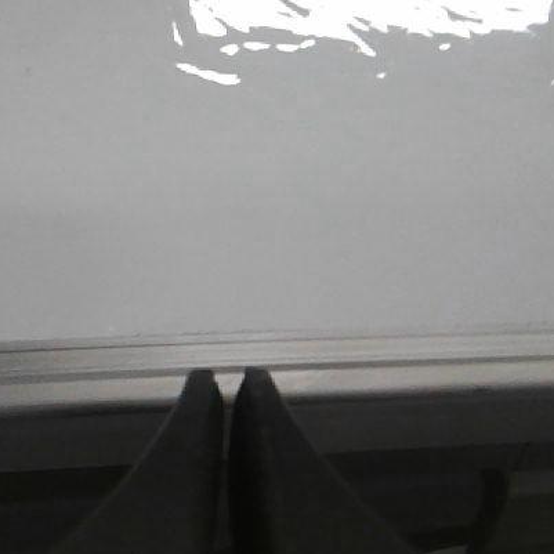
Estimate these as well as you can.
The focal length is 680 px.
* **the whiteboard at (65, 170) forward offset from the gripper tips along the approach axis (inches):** 3.2
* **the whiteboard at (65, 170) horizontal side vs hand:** left
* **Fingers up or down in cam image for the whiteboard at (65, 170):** up
